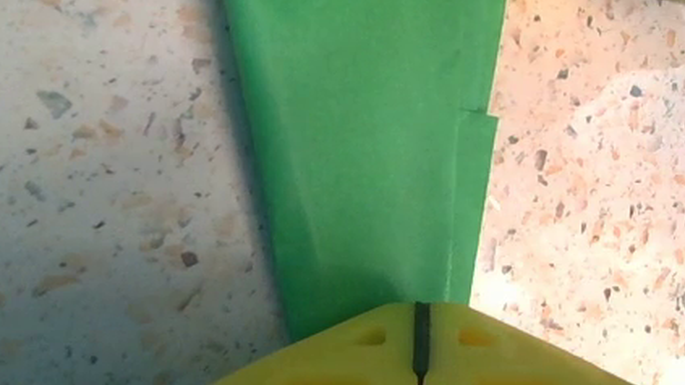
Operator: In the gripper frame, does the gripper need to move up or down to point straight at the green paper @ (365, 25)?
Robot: up
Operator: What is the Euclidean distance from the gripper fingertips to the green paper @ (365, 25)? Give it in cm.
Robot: 4.7
